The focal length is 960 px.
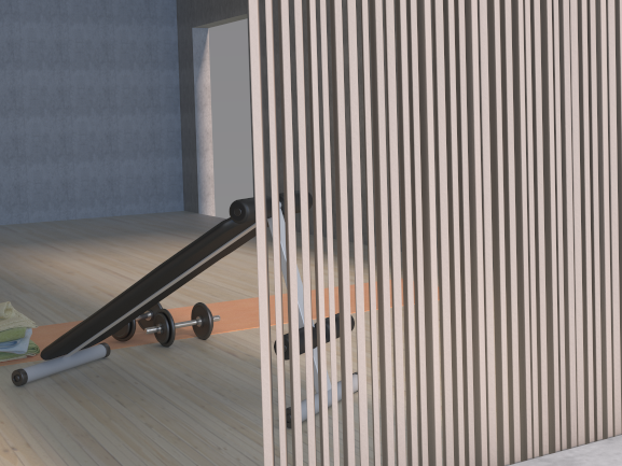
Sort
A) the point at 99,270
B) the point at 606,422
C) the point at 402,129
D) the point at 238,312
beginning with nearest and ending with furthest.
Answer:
the point at 402,129 → the point at 606,422 → the point at 238,312 → the point at 99,270

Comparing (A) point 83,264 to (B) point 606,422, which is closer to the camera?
(B) point 606,422

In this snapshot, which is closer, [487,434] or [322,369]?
[322,369]

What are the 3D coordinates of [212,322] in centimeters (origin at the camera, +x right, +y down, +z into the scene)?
(-45, 41, 448)

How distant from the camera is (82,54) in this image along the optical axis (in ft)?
33.9

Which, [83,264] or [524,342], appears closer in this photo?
[524,342]

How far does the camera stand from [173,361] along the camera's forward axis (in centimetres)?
414

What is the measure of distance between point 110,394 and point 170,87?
757 centimetres

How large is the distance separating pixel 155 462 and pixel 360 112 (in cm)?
493

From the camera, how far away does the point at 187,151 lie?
10.8m

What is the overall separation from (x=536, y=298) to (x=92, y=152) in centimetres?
889

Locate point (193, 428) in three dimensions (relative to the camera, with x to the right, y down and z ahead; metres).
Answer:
(-0.39, 0.64, 3.23)

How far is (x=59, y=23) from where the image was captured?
10.2 metres

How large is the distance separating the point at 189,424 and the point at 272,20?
1877 mm

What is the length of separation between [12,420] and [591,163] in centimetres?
223

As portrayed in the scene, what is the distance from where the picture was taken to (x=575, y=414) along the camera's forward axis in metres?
2.18

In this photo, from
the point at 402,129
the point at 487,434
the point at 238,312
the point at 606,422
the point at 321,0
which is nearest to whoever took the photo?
the point at 321,0

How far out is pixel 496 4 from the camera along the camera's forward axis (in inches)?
77.9

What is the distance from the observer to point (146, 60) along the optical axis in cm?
1068

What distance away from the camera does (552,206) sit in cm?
210

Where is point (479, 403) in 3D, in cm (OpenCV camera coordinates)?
(36, 36, 206)

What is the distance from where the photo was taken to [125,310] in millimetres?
3735

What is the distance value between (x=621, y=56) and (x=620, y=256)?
470 mm
